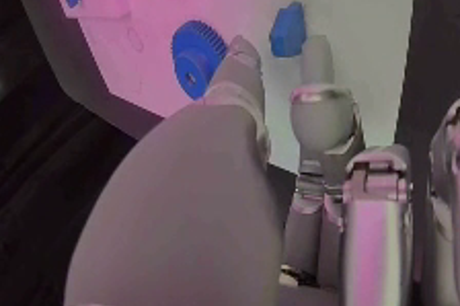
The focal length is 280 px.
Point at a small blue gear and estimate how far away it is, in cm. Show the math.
Pixel: (200, 50)
Edges: (179, 82), (208, 28)
Apparent span = sqrt((208 - 179)**2 + (82 - 28)**2) = 61 px
Actual span ~ 4.3 cm
Depth = focal length * actual span / apparent span = 280 * 4.3 / 61 = 19.7 cm
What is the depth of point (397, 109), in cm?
14.7
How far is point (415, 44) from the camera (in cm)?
12.4
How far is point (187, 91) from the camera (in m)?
0.206
